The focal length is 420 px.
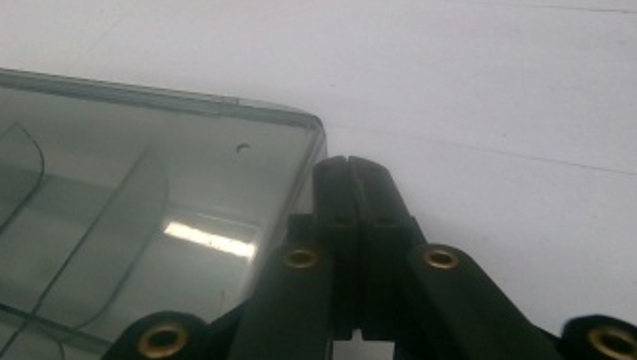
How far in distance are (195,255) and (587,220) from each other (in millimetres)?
131

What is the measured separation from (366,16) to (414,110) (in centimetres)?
7.7

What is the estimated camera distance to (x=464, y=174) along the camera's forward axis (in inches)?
6.03

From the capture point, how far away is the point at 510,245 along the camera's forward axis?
13.4 cm

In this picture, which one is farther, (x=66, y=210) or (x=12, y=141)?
(x=12, y=141)

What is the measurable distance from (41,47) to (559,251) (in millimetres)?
274

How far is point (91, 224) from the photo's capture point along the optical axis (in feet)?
0.505

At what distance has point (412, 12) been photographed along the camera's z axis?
0.730ft

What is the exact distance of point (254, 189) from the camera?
0.156 meters

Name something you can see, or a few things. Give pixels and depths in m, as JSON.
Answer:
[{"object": "box wall", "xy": [99, 189], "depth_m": 0.164}]

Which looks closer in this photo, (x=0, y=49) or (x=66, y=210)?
(x=66, y=210)

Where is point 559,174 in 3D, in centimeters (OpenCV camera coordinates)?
(8.6, -0.2, 15.0)

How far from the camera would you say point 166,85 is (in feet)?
0.664

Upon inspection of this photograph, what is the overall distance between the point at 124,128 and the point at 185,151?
3.6 cm

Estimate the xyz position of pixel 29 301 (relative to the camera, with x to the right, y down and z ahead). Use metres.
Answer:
(-0.096, 0.040, 0.136)

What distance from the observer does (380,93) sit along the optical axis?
0.185 m

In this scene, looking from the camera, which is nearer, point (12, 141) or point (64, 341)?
point (64, 341)

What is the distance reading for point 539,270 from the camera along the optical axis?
0.128 meters
